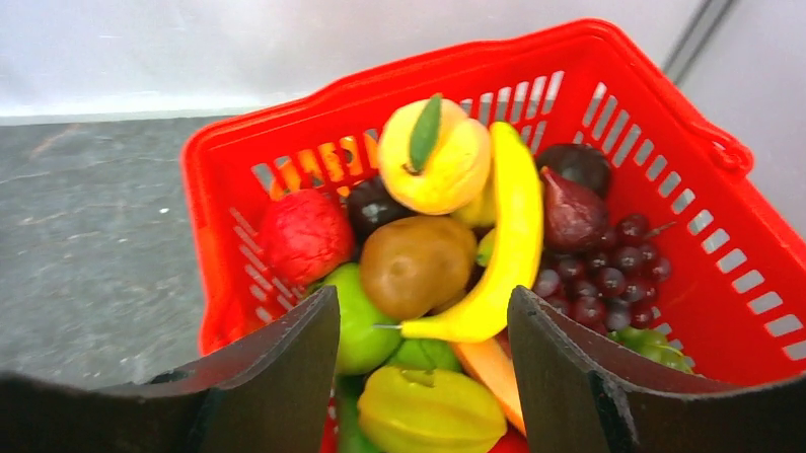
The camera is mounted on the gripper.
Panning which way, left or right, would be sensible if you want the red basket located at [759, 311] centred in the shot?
right
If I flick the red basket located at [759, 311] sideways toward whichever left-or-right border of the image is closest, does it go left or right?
right
